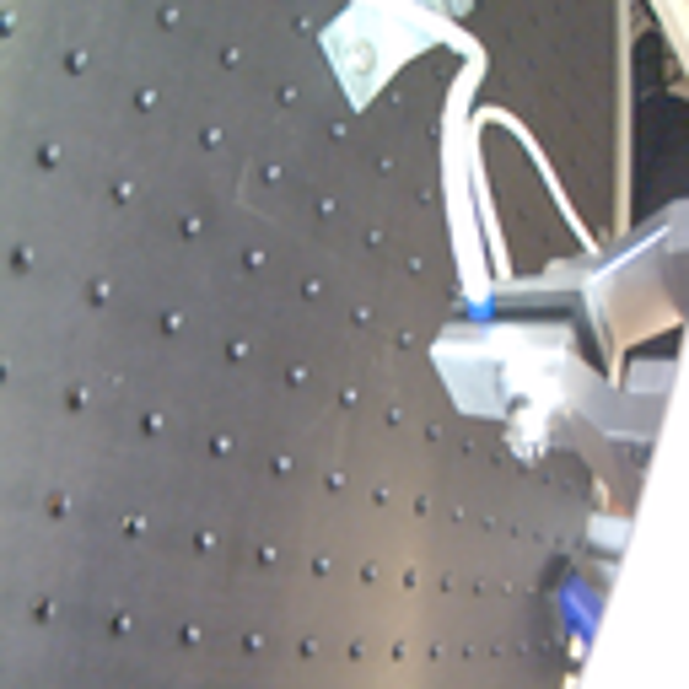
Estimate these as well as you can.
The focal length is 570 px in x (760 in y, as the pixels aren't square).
> Answer this for the image: the point at (610, 148) closer to the camera than the small metal clip located at (379, 40)? Answer in JSON.
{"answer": false}
> How far from the camera would you say the point at (357, 191) is in centimetres? Answer in JSON.
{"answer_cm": 22.1}
> The point at (94, 320) closer than 10 centimeters to the lens? Answer in JSON.
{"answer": false}
> If I drew a straight line from the small metal clip located at (379, 40) to the point at (94, 427), how long would it be in centimetres? Answer in JSON.
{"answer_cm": 16.2}
> I want to know how far the point at (56, 228) is from the camera. Report lengths in centimetres. Answer in JSON.
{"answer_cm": 15.2}
